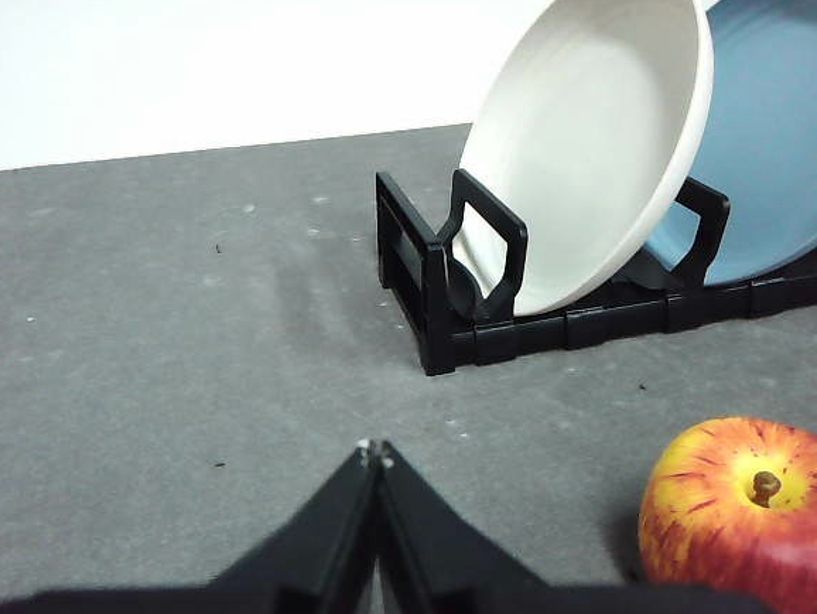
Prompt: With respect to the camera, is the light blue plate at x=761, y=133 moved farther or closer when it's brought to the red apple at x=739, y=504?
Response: closer

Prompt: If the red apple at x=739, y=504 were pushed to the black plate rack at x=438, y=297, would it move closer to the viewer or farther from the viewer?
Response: farther

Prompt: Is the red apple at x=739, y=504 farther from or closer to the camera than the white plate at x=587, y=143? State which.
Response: closer

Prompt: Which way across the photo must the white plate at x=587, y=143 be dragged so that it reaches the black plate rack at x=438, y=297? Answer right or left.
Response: left

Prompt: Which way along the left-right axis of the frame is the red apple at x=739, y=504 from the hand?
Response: right

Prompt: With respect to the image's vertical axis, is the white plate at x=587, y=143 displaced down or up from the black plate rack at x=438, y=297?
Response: up

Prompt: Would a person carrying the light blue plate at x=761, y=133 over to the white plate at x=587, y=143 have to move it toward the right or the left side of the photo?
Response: left

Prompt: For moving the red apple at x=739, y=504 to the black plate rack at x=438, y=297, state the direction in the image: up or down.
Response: up

